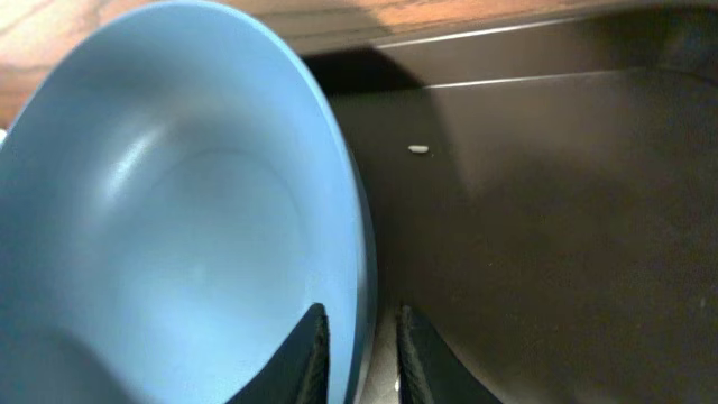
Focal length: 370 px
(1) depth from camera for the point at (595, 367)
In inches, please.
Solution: Approximately 4.0 in.
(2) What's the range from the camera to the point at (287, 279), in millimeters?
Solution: Close to 146 mm.
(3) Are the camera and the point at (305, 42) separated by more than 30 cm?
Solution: no
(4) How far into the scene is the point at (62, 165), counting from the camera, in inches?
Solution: Estimated at 7.1 in.
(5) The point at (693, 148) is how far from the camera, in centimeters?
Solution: I'd estimate 10.0 cm.
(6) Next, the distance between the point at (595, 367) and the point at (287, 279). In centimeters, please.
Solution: About 10.5 cm.
